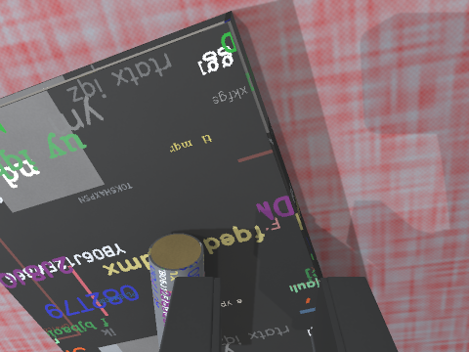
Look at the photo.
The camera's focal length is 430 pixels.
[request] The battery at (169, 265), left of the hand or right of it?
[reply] Left.
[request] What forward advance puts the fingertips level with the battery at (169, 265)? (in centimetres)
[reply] About 3.9 cm.
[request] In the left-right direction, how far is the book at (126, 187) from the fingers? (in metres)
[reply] Left 0.048 m.
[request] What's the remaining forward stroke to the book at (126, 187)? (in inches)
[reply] About 2.3 in.
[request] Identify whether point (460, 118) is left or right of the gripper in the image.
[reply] Right.
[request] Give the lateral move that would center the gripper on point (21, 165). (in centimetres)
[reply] Left 8.6 cm.
